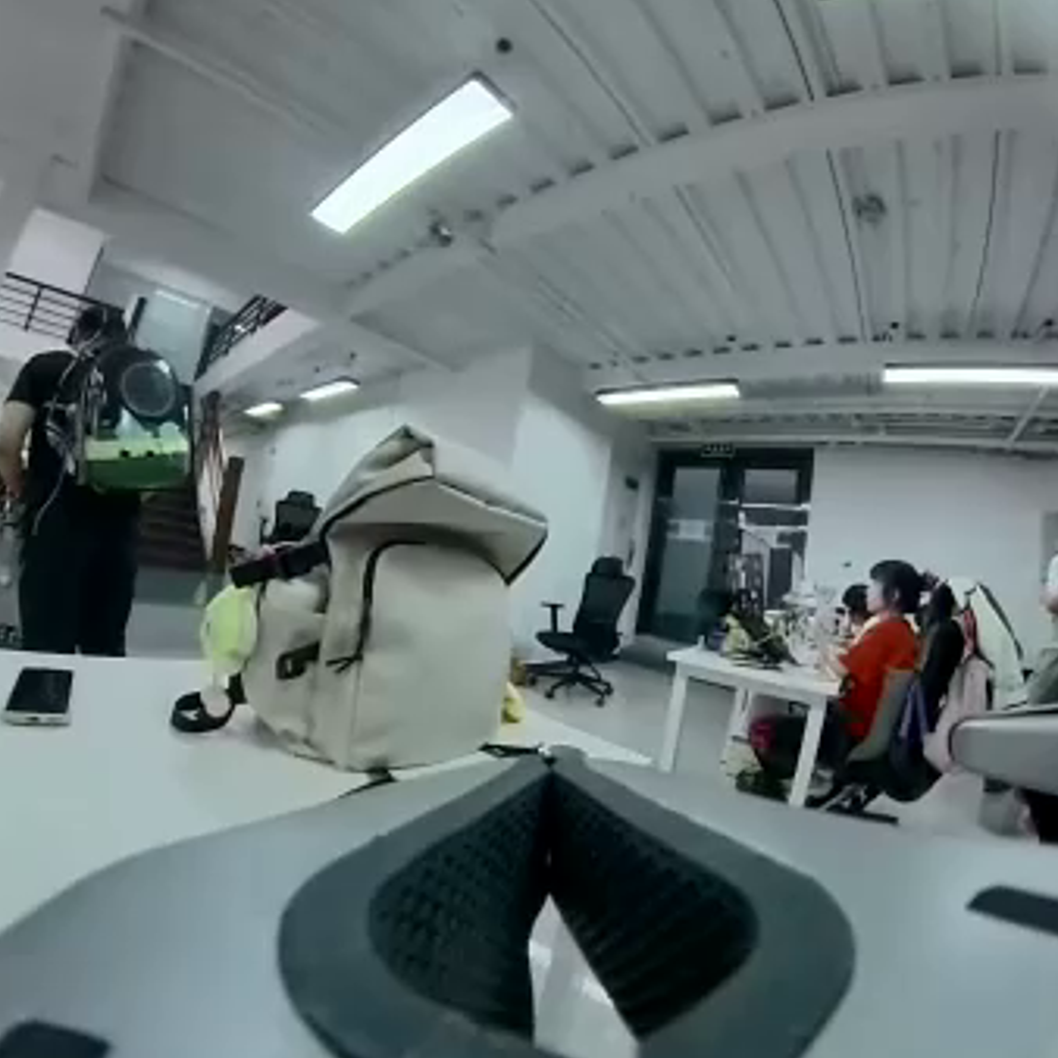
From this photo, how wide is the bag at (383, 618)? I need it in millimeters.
402 mm

